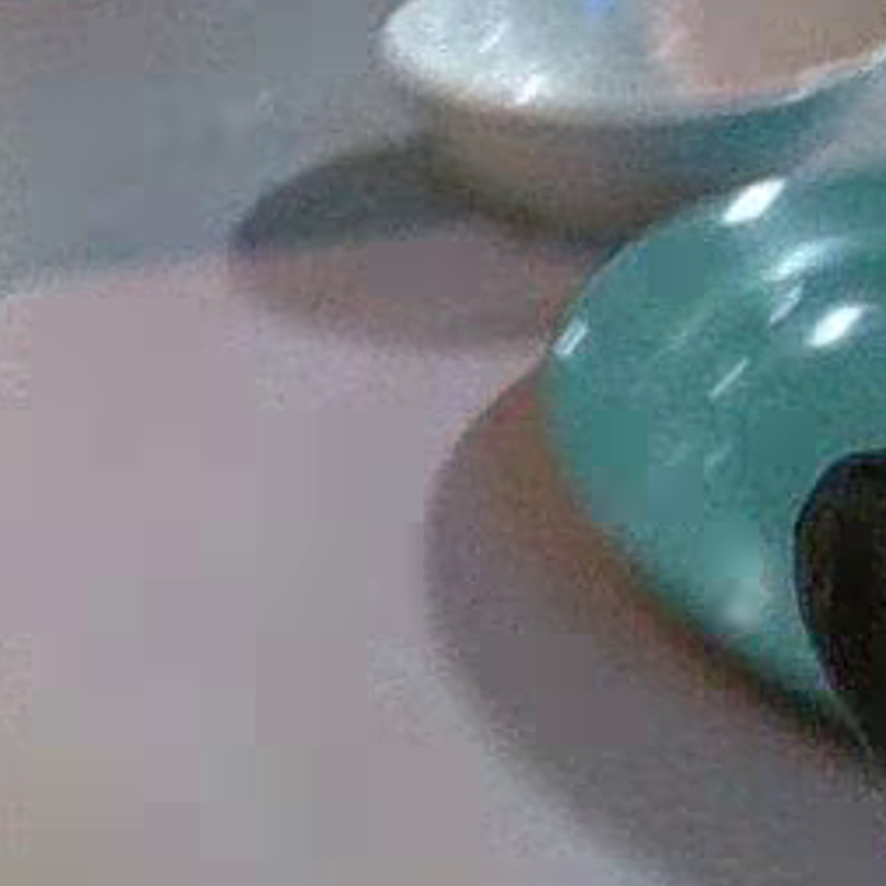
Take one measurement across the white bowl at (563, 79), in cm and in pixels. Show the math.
True size ≈ 13.3 cm
Opposite edges: (383, 59), (842, 111)
Apparent size = √((842 − 383)² + (111 − 59)²) = 462 px
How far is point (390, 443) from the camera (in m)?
0.363
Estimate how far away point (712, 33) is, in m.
0.484
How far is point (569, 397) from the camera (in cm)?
32.0
